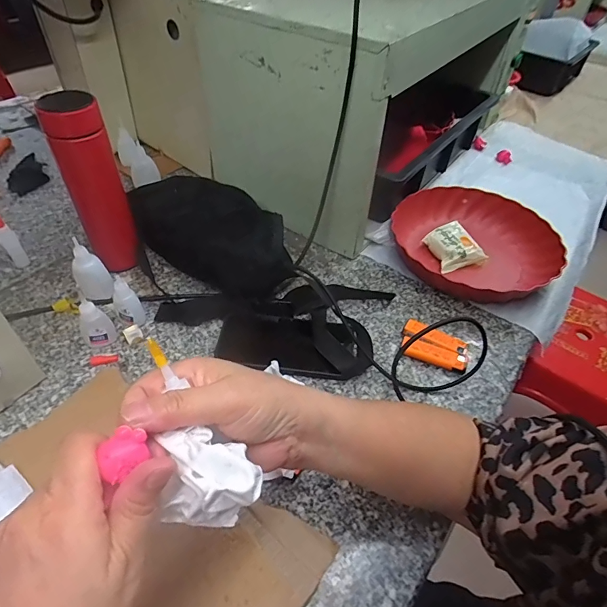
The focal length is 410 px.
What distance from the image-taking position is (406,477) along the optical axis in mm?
326

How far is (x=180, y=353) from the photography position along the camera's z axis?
1.643 ft

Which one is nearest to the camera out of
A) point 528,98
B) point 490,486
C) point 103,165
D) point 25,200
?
point 490,486

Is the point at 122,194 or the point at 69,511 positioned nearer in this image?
the point at 69,511

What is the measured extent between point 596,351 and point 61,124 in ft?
3.29

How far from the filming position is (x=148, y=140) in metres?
0.83

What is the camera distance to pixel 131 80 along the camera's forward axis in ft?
2.48

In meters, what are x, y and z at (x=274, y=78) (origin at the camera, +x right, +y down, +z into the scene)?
(-0.038, -0.292, 0.537)

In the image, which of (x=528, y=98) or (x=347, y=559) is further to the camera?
(x=528, y=98)

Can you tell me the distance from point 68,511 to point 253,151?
1.792 feet

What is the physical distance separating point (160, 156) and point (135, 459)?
0.74 metres

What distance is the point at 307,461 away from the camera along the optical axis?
278 millimetres

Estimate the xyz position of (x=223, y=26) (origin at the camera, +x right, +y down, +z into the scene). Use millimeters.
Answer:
(-104, -361, 539)

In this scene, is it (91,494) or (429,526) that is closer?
(91,494)

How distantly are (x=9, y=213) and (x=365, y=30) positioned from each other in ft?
2.00

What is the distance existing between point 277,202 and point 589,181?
26.63 inches

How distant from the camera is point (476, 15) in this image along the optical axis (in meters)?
0.74

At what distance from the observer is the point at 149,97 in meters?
0.76

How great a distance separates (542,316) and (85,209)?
2.076ft

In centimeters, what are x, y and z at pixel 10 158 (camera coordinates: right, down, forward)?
(-56.6, -28.0, 80.0)

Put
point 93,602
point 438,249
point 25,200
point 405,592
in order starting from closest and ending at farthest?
point 93,602
point 405,592
point 438,249
point 25,200

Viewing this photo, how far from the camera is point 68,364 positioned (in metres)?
0.48

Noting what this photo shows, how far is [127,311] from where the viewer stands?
50.8 centimetres
